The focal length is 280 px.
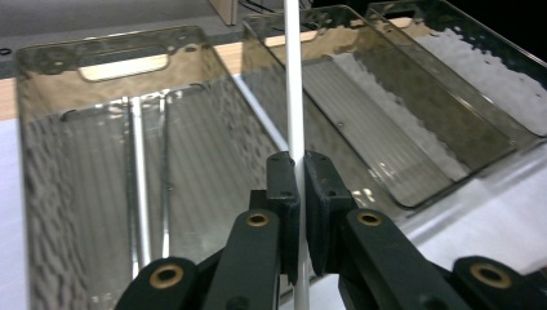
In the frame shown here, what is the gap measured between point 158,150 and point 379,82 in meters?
0.28

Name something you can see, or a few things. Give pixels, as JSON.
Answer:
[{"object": "white chopstick", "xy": [294, 97]}]

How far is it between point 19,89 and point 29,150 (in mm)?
59

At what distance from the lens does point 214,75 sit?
284mm

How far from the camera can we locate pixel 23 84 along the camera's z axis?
0.707 ft

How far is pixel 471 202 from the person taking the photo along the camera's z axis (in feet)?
0.98

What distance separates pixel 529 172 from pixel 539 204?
0.05m

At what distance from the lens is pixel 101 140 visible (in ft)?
0.90

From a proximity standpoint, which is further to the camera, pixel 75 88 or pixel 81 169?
pixel 75 88

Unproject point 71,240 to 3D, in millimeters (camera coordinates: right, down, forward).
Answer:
(-144, 61, 198)

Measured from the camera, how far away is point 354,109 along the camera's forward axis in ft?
1.18

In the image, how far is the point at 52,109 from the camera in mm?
265

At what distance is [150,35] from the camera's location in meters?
0.27

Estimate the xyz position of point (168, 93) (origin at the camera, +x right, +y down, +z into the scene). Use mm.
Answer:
(-122, -72, 325)

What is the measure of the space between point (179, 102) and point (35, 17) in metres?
1.60

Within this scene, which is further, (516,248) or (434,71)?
(434,71)

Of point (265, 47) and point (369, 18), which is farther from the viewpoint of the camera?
point (369, 18)

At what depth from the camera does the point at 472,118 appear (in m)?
0.27
